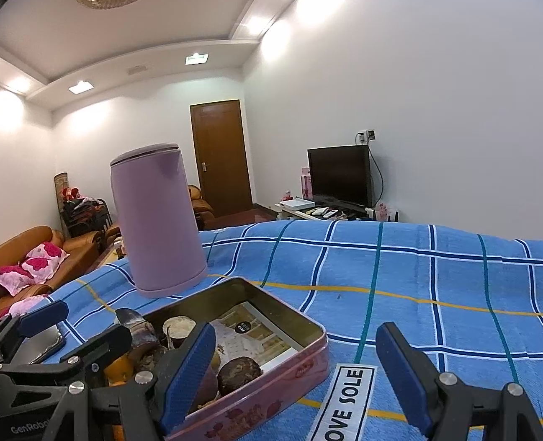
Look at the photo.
1. Looking at this photo, is the spot at 356,81 farther from the camera than the pink metal tin near 291,380?
Yep
2. Looking at this photo, is the tall pink kettle near 157,219 farther from the camera than the spot at 352,321?
Yep
3. Looking at this photo, is the spot at 300,372 farther from the camera than the spot at 364,254?
Nope
4. Looking at this photo, is the spot at 243,146 farther from the camera than the spot at 409,102?
Yep
5. In this photo, does the spot at 102,127 lie less than 7100 mm from the point the shot was taken from?
Yep
